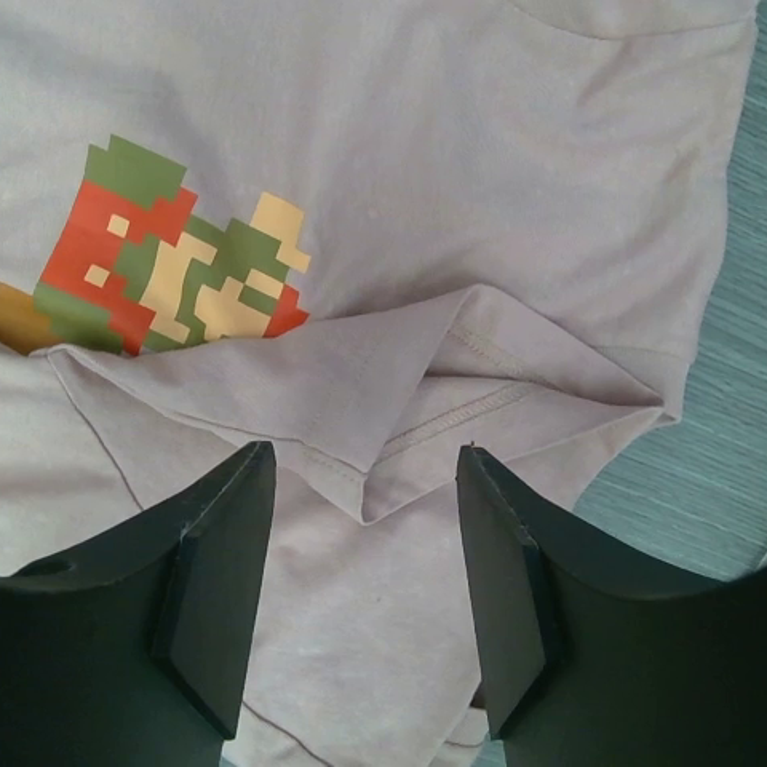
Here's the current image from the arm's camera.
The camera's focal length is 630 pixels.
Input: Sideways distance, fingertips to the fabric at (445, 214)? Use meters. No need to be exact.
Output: 0.03 m right.
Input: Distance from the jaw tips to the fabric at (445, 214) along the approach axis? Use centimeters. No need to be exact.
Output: Close to 11 cm.
